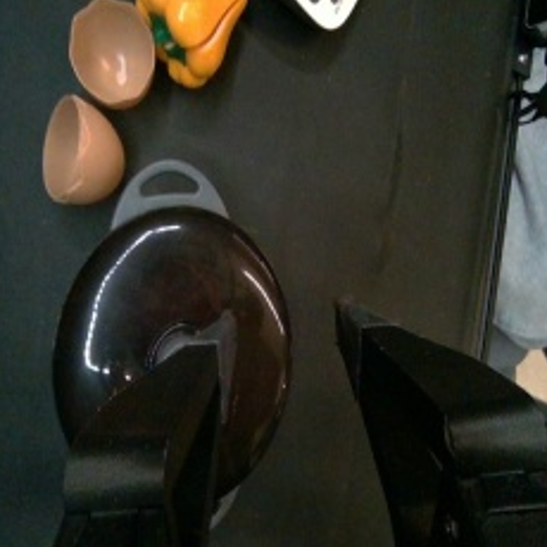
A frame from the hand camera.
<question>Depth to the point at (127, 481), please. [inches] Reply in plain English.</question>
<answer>Relative to the camera, the point at (127, 481) sits at a depth of 2.7 in.</answer>
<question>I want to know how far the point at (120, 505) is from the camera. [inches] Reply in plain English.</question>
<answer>The z-distance from the camera to the point at (120, 505) is 2.7 in.</answer>
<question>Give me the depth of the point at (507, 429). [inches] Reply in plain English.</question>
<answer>Relative to the camera, the point at (507, 429) sits at a depth of 2.8 in.</answer>
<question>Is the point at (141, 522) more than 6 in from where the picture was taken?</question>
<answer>no</answer>
